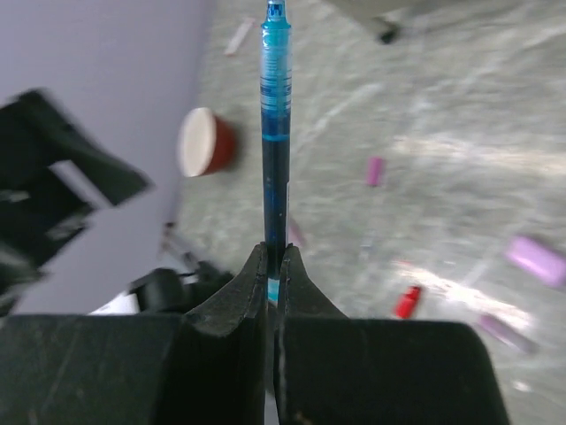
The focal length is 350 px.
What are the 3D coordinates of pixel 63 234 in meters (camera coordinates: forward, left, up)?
(0.256, 0.169, -0.018)

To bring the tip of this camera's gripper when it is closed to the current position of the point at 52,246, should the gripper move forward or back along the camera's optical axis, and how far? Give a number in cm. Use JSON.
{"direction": "forward", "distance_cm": 9.9}

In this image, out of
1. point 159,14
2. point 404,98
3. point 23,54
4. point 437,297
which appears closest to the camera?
point 437,297

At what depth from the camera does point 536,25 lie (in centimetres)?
28.1

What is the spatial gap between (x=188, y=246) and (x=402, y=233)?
0.49 m

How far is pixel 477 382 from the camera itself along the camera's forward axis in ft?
0.10

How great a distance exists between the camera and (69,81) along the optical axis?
621mm

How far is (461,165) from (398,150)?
69mm

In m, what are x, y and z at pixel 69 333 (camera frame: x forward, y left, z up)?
(0.034, 0.022, -0.012)

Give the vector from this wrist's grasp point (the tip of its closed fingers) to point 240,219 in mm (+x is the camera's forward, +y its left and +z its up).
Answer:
(436, 76, 4)

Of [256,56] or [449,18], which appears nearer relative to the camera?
[449,18]

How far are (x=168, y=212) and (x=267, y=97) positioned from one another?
735 mm

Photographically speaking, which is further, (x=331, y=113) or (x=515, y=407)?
(x=331, y=113)

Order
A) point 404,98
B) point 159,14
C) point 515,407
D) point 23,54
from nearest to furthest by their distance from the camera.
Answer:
point 515,407 < point 404,98 < point 23,54 < point 159,14

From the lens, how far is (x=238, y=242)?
0.59 metres

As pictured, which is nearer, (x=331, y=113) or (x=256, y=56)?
(x=331, y=113)

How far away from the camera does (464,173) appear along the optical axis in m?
0.32

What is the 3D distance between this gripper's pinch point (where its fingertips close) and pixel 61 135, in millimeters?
194

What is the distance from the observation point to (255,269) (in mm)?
111

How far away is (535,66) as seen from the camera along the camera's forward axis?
0.916 feet

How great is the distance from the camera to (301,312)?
0.08 m

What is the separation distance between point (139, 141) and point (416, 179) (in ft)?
1.91

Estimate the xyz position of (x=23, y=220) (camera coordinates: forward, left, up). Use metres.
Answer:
(0.239, 0.185, -0.007)

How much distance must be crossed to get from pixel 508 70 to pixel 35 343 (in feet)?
1.18

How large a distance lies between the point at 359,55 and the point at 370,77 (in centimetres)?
3.7

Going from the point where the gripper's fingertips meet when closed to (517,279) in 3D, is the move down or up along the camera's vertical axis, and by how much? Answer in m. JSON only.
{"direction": "down", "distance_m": 0.037}

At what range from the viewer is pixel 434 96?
34.2 cm
